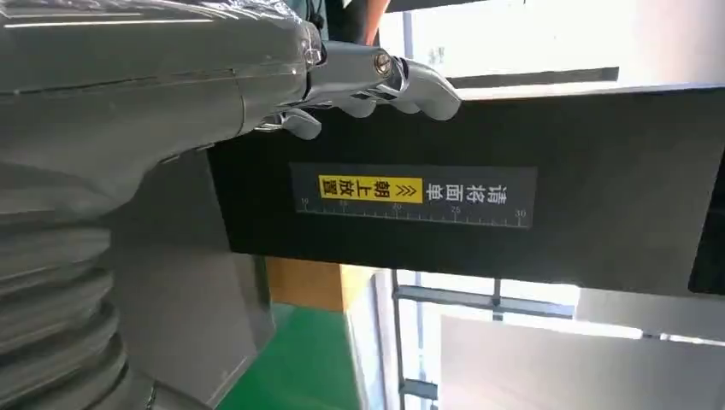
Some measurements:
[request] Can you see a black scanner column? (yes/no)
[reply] yes
